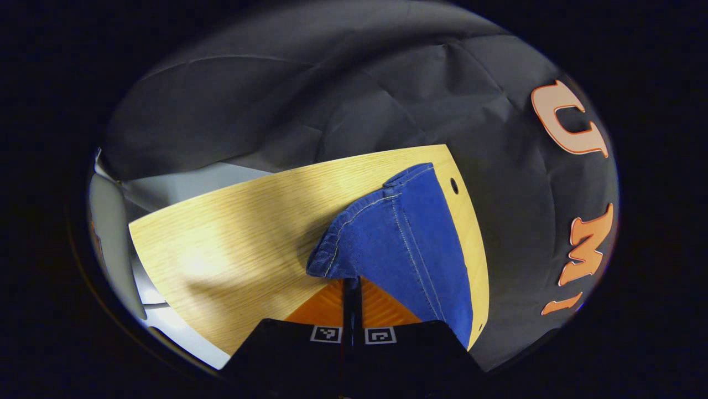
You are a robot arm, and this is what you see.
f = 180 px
depth check: the surface at (415, 156) beyond the surface at (275, 250)? yes
Range to the surface at (424, 160)? 36.3 centimetres
Kindly provide the distance between the surface at (275, 250) and the surface at (415, 156). 32.4 centimetres
Give the depth of the surface at (359, 133) relative to the camera. 69.0 centimetres
